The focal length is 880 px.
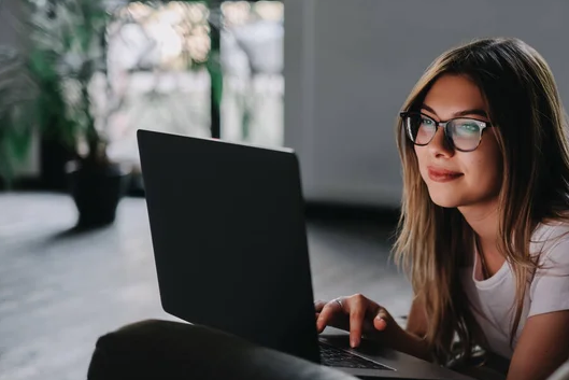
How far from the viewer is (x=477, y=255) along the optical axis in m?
1.65

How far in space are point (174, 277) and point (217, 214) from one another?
21 cm

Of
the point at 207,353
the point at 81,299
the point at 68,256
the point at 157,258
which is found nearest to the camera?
the point at 207,353

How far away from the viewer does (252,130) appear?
17.6 feet

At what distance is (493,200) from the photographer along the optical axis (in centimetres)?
148

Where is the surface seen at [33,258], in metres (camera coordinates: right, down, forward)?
(-1.15, 0.32, 4.07)

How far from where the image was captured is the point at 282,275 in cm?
103

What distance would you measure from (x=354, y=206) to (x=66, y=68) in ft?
5.85

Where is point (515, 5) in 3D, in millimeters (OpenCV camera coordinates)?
(1202, -956, 4565)

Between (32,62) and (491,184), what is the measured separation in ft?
11.5

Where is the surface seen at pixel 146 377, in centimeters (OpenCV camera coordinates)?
(-16, 21, 101)

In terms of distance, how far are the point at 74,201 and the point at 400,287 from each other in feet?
6.56

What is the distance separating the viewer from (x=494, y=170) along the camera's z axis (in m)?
1.43

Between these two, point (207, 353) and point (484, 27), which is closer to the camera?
point (207, 353)

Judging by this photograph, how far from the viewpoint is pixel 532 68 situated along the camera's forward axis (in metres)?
1.43

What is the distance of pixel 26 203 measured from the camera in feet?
17.5

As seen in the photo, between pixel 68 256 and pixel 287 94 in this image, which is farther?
pixel 287 94

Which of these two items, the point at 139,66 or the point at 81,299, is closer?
the point at 81,299

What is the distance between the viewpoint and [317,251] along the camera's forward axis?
14.1ft

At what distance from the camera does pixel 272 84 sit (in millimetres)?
5336

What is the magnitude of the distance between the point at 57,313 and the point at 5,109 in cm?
165

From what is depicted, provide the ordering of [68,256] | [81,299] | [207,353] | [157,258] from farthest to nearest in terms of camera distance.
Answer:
[68,256], [81,299], [157,258], [207,353]

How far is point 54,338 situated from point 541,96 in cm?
210
